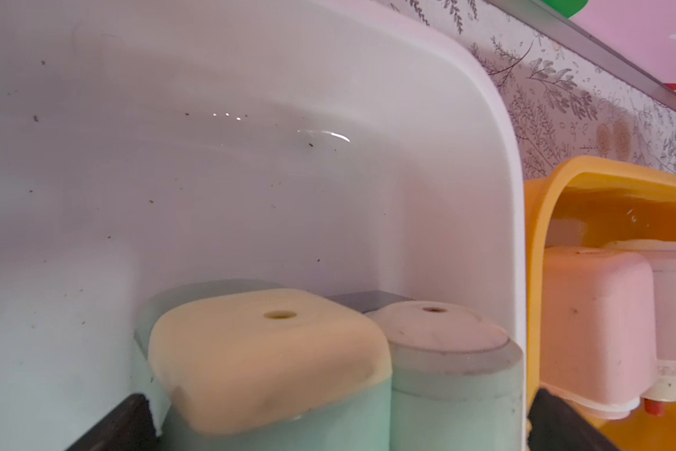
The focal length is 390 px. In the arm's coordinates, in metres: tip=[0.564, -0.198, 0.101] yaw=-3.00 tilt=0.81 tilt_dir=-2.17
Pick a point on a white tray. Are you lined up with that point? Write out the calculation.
White tray: pixel (185, 117)
Going straight down, the gripper lands at: (349, 407)
Error right in the image ≈ -0.024 m
Error up in the image ≈ 0.079 m
Image right, in the arm's axes = (cos(yaw), sin(yaw)) = (cos(-3.00), sin(-3.00)) = (-0.990, -0.141)
Image up, in the arm's axes = (-sin(yaw), cos(yaw)) = (0.141, -0.990)
Move = error right × image right + error up × image up = -0.024 × (-0.990, -0.141) + 0.079 × (0.141, -0.990) = (0.035, -0.075) m
Target = tip + move = (0.564, -0.198) + (0.035, -0.075) = (0.599, -0.273) m
Distance to move = √(0.035² + (-0.075)²) = 0.083 m
Lined up (within 0.02 m)? 0.083 ≥ 0.02, so no
